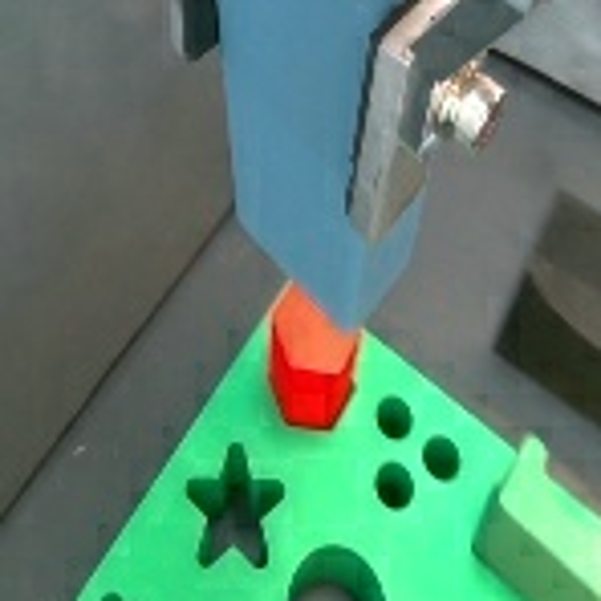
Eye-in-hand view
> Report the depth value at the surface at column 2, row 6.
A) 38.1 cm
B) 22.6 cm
A
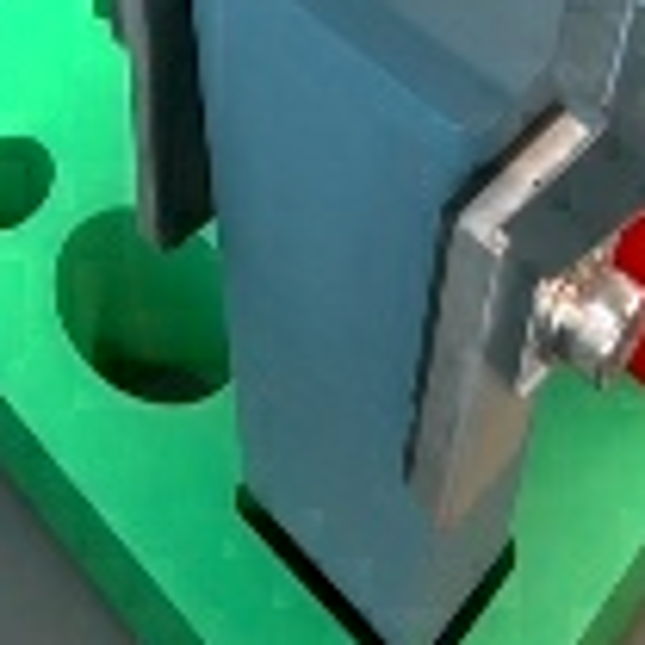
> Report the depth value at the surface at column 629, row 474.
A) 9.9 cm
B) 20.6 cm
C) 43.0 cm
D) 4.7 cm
B
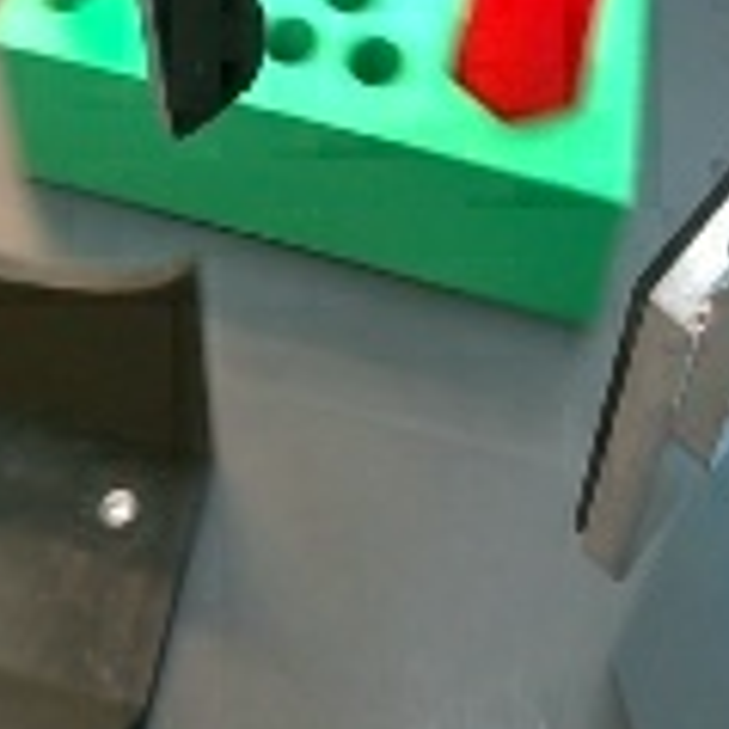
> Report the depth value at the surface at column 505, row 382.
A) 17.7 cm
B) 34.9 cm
B
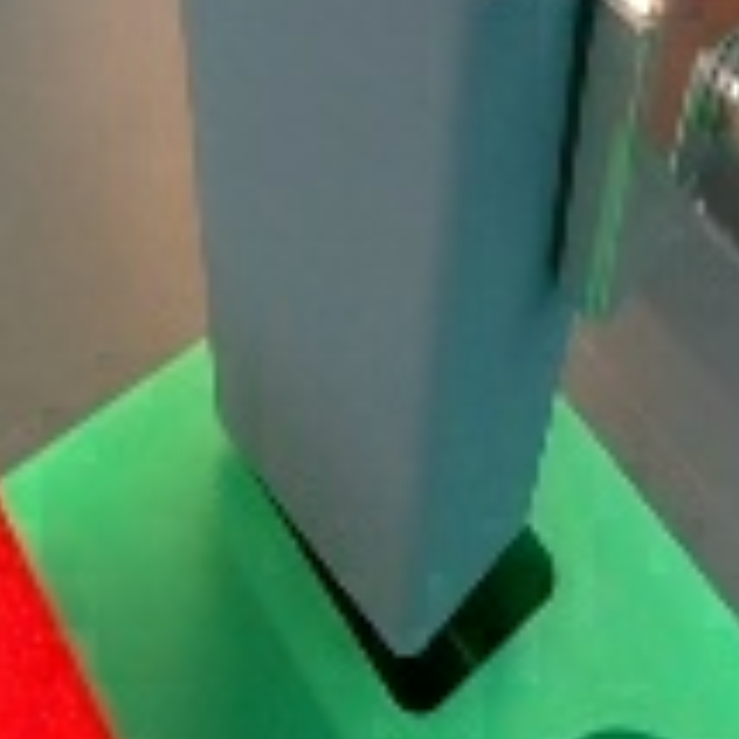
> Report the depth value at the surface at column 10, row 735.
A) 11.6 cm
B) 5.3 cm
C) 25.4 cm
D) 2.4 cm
A
